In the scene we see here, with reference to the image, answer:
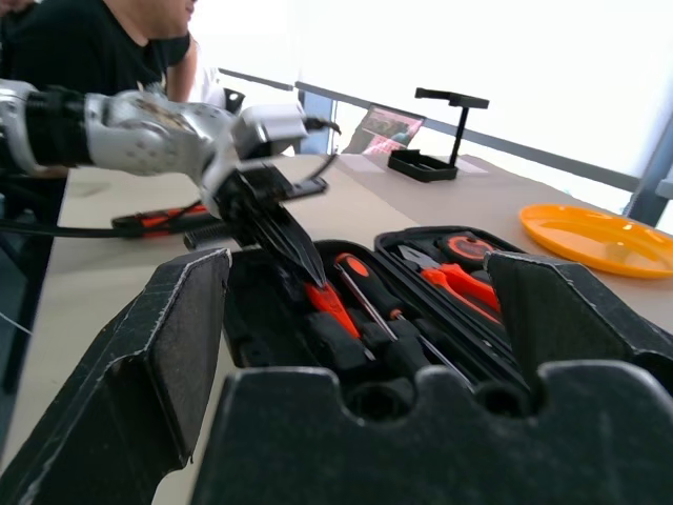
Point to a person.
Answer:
[105,42]

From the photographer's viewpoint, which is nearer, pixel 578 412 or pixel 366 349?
pixel 578 412

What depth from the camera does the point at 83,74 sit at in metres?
0.824

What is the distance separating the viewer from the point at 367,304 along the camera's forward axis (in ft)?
0.977

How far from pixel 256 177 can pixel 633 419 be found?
0.921 ft

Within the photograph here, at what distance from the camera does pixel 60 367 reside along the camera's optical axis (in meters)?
0.249

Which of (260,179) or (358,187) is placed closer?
(260,179)

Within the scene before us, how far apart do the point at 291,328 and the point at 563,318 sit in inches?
9.06

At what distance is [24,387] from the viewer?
0.756 ft

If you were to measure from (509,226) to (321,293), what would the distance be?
0.359 metres

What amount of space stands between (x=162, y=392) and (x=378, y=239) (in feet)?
1.131

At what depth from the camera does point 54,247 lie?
35.8cm

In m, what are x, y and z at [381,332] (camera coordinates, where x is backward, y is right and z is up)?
(-0.269, 0.032, -0.054)

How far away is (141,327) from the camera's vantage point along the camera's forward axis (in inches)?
2.43

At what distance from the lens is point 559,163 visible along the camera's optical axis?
92.0 centimetres

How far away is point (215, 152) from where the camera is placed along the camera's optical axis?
32.8 centimetres

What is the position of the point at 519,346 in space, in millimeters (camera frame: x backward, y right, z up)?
(-89, 40, -21)

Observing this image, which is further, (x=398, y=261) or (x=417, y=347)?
(x=398, y=261)
